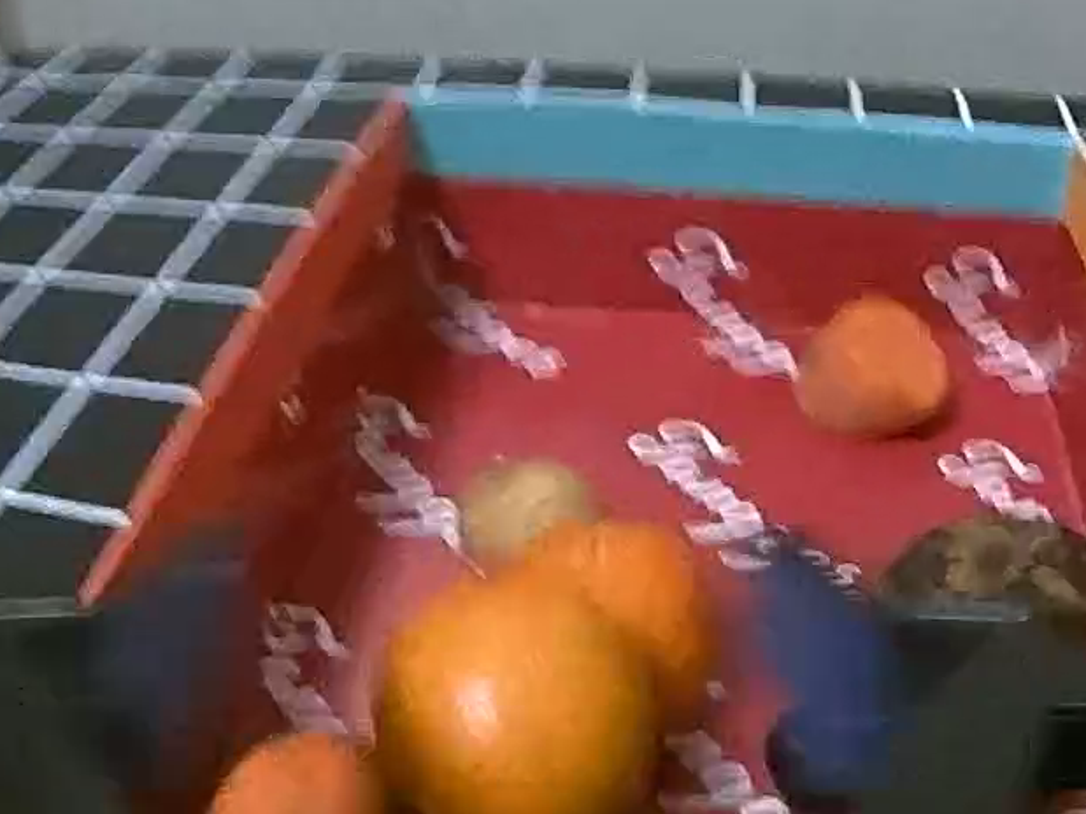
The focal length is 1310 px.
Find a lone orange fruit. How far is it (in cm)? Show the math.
Position in the image: (876, 364)
Opposite edges: (795, 368), (950, 368)
Size in pixels = 950 - 795 = 155 px
Actual size ~ 3.5 cm
Depth = focal length * actual size / size in pixels = 1310 * 3.5 / 155 = 29.6 cm
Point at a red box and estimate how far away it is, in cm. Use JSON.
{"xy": [320, 353], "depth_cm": 25.7}
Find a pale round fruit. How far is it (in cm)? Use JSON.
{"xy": [528, 506], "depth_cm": 22.8}
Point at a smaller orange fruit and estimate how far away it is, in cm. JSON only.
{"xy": [297, 809], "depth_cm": 16.6}
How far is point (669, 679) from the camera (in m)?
0.191
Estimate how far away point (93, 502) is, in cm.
26.9
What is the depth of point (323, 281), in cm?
25.9
